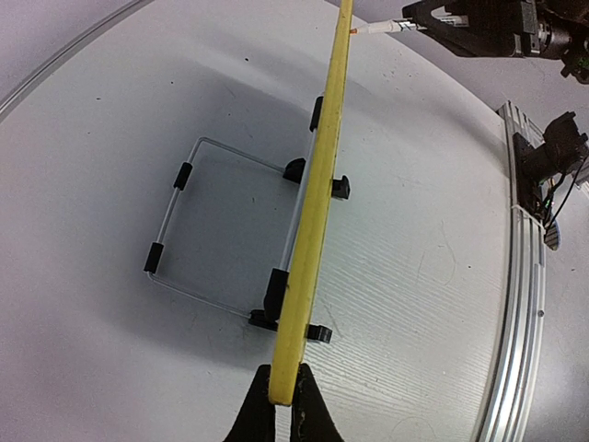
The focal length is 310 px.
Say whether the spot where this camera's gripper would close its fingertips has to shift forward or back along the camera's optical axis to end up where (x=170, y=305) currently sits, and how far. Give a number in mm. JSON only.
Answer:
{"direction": "forward", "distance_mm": 160}

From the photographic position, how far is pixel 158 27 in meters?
0.388

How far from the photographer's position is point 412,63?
1.712 ft

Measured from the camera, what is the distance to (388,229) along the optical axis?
13.68 inches

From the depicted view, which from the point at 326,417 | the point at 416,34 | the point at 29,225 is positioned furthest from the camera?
the point at 416,34

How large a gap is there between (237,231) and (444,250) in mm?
256

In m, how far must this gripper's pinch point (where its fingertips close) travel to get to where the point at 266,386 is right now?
0.020

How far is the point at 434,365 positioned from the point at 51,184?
0.457 meters

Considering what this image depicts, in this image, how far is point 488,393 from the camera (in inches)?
11.67

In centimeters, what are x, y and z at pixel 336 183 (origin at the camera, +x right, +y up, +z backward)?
(5.3, 3.5, -33.2)

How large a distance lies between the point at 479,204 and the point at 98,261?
1.638 ft

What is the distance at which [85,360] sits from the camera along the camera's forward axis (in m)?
0.212

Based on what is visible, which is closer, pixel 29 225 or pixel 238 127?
pixel 29 225

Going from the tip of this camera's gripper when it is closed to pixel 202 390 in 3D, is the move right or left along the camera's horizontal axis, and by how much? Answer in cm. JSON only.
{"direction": "left", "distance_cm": 7.3}

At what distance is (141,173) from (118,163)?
0.030m

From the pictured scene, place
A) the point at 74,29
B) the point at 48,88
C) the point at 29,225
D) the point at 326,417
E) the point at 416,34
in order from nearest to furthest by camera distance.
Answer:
the point at 326,417
the point at 29,225
the point at 48,88
the point at 74,29
the point at 416,34

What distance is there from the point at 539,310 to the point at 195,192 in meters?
0.517

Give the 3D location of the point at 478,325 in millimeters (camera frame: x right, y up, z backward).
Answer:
(244, -140, -331)

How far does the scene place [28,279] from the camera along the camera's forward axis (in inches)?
8.68

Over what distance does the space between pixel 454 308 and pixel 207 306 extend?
283 mm

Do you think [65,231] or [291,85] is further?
[291,85]

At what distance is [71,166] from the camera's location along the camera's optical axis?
27.5cm

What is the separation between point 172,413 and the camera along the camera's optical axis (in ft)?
0.709

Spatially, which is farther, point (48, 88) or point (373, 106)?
point (373, 106)

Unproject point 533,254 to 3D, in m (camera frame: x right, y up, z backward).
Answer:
(0.406, -0.064, -0.401)

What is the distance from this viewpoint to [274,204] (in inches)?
12.66

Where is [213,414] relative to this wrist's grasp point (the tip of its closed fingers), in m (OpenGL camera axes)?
(-0.063, -0.118, -0.132)
